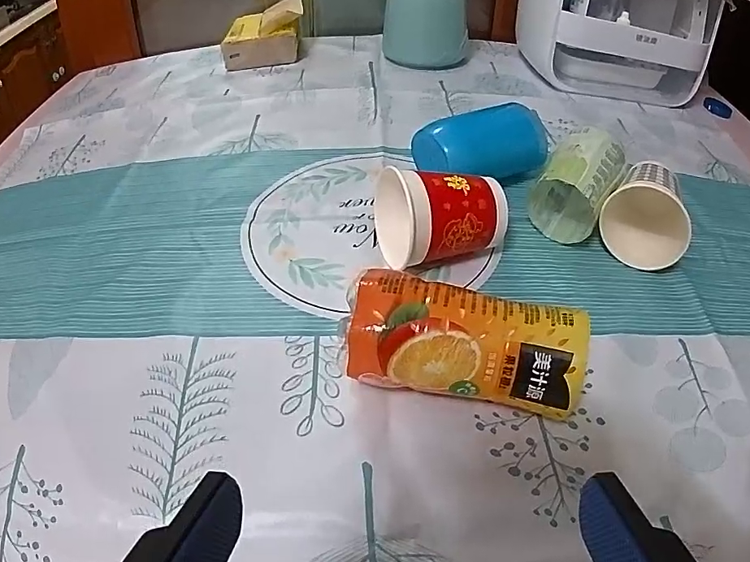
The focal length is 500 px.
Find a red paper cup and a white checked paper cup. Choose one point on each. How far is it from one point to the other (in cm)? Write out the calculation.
Red paper cup: pixel (441, 218), depth ≈ 30.7 cm
White checked paper cup: pixel (643, 215), depth ≈ 33.9 cm
Offset across the image ≈ 15.9 cm
Depth offset = 33.9 − 30.7 = 3.2 cm
Distance = √(offset across the image² + depth offset²) = √(15.9² + 3.2²) = 16.2 cm
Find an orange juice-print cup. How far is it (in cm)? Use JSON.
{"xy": [470, 350], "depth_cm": 24.3}
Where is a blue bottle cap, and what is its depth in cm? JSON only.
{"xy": [718, 108], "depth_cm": 59.7}
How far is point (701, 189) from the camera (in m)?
0.450
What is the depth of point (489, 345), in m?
0.242
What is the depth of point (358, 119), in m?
0.481
